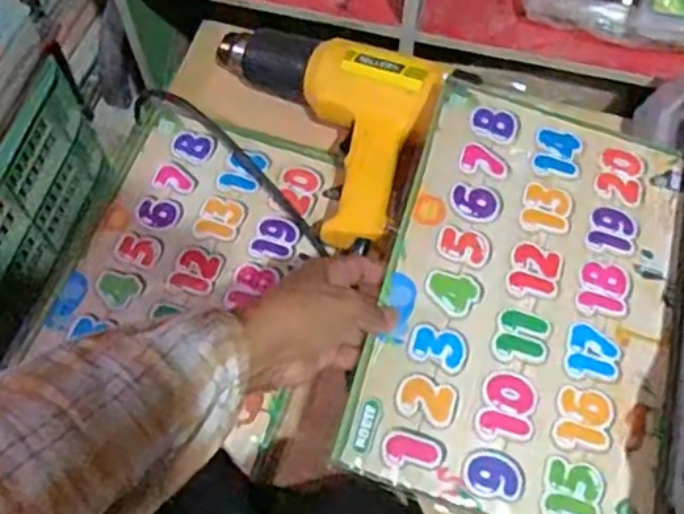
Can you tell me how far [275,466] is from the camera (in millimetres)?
577

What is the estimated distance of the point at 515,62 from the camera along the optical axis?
2.323ft

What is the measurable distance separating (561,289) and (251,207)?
0.27 m

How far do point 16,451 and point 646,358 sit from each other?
39.7cm

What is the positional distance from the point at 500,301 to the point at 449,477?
12.3 cm

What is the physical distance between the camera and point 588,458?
19.36 inches

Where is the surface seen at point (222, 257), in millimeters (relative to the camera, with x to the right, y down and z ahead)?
(-100, -1, 636)

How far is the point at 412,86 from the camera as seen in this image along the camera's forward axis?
628 mm

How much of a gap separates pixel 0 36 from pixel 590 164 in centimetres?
51.0

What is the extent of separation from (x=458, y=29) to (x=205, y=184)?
275 millimetres

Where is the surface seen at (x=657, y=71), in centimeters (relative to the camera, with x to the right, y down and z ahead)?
(29.0, -17.0, 68.0)

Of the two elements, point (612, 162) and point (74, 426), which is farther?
point (612, 162)

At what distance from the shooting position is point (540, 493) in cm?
48.1

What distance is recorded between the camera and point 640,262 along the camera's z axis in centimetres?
54.7

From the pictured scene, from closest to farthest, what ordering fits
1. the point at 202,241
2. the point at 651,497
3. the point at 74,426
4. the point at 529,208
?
1. the point at 74,426
2. the point at 651,497
3. the point at 529,208
4. the point at 202,241

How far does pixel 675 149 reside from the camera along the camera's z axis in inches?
23.29

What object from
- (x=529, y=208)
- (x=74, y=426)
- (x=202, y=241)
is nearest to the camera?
(x=74, y=426)

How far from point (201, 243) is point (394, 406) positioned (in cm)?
23.9

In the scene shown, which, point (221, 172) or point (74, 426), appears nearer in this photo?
point (74, 426)

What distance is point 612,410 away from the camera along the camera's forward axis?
0.51 metres

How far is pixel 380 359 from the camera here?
499 mm

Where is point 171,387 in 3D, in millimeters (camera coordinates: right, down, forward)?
(-85, 64, 383)

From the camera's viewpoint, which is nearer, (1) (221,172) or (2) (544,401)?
(2) (544,401)
